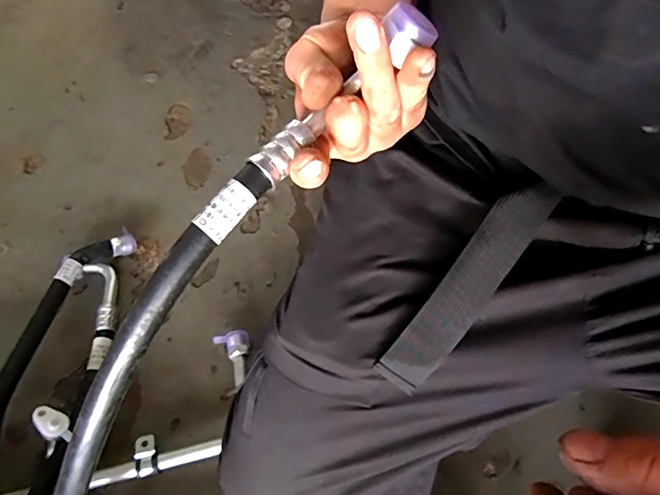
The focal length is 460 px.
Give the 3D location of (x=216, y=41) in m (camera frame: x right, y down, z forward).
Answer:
(-0.219, -0.401, 0.886)

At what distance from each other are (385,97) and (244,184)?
3.40 inches

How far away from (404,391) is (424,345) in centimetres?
4.3

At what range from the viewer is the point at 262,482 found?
39.1 cm

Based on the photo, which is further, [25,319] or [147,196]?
[147,196]

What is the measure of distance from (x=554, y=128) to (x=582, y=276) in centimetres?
10.0

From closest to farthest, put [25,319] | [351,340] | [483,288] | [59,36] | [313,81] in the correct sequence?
[313,81] → [483,288] → [351,340] → [25,319] → [59,36]

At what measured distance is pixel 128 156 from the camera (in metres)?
0.744

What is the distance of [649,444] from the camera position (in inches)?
6.12

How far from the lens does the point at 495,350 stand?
32.0 centimetres

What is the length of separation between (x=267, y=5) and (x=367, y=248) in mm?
798

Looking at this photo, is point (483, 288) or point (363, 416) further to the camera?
point (363, 416)

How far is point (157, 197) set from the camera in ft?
2.318

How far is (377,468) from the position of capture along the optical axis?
37.6cm

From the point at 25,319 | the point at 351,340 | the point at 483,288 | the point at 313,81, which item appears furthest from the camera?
the point at 25,319

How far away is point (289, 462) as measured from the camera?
0.383 meters

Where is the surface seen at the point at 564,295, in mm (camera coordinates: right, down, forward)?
(154, 31, 309)

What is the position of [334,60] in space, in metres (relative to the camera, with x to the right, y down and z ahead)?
(0.003, -0.113, 0.274)

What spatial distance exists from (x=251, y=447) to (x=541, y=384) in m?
0.237

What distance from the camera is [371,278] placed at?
35.5cm

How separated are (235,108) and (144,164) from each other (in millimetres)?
185

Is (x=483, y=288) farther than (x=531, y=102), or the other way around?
(x=483, y=288)

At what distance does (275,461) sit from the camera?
38.6 centimetres
